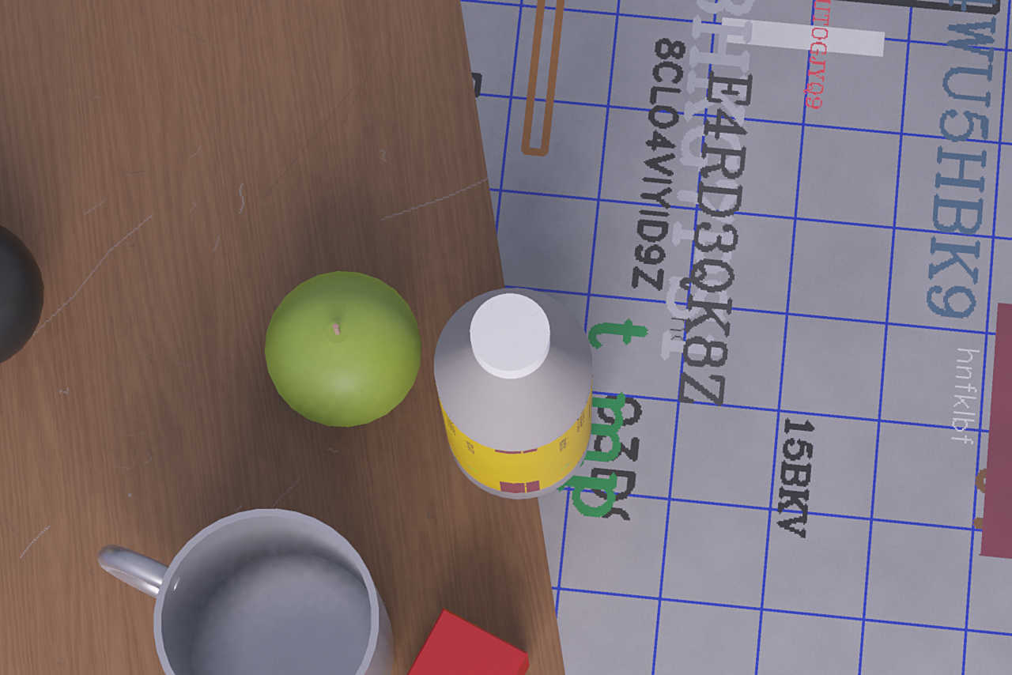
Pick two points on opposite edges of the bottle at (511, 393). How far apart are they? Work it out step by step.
Physical span ≈ 6.0 cm
Opposite edges: (438, 393), (591, 393)
Span in the image = 591 − 438 = 153 px
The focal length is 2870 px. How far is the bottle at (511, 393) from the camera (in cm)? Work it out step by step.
Depth = focal length × physical span / span in the image = 2870 × 6.0 / 153 = 112.5 cm
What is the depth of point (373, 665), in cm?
115.2
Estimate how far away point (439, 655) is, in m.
1.186
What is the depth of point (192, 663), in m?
1.230
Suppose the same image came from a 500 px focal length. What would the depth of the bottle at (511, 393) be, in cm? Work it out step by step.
Depth = focal length × physical span / span in the image = 500 × 6.0 / 153 = 19.6 cm
